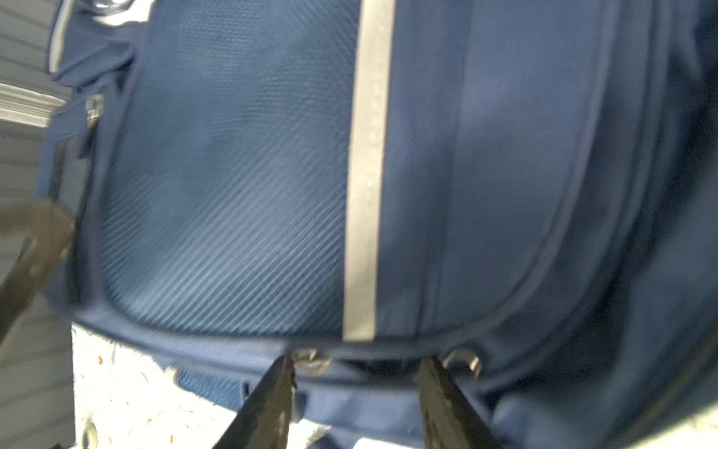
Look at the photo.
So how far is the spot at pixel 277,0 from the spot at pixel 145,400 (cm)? 47.0 centimetres
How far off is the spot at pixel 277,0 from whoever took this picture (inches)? 3.4 inches
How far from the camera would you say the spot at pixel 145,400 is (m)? 0.382 metres
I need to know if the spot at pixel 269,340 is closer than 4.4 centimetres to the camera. no
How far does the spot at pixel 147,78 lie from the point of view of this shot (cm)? 11.6 centimetres
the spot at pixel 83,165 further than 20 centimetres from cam no
